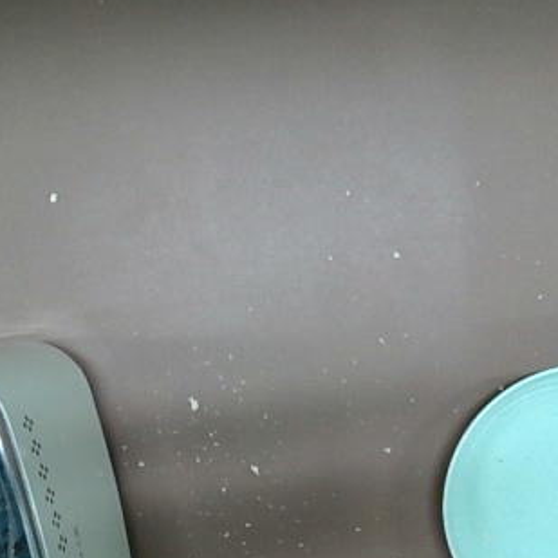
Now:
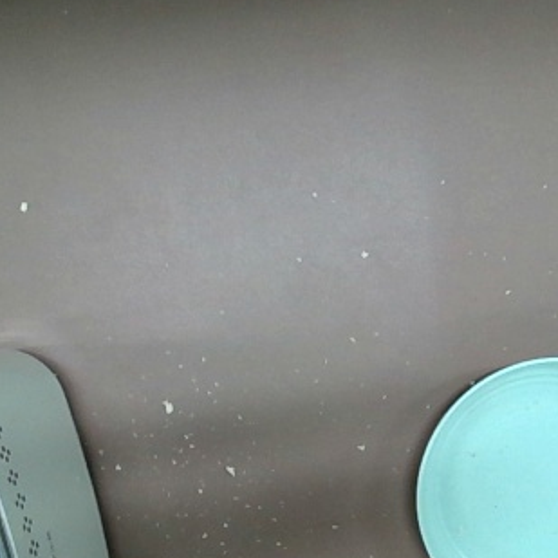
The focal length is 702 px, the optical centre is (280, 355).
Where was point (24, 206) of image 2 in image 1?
[53, 197]
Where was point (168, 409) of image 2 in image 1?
[194, 405]
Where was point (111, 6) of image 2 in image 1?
out of view
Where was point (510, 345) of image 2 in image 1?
[540, 351]
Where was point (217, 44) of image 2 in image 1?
[253, 38]
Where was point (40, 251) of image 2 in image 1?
[69, 243]
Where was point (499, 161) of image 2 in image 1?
[535, 164]
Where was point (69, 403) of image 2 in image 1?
[93, 397]
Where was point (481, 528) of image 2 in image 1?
[506, 534]
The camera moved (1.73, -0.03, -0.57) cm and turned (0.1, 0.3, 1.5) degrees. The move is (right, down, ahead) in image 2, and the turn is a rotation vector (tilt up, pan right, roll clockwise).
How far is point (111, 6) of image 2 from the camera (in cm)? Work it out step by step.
Match in image 1: out of view, so can't triangulate
Estimated depth ~ 49.5 cm
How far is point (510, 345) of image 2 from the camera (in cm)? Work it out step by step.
Match in image 1: (540, 351)
Lens distortion: small
Without the rotation = (540, 351) rotated by (-0.1, -0.3, -1.5) degrees = (536, 345)
Shift in x = 536 - 510 = 26 px
Pixels from centre = 536 - 280 = 256 px
Depth = (focal length * move right - pixels from centre * move ahead) / shift = (702 * 1.73 - 256 * (-0.57)) / 26 = (1214.46 - (-145.92)) / 26 = 1360.38 / 26 = 52.3 cm
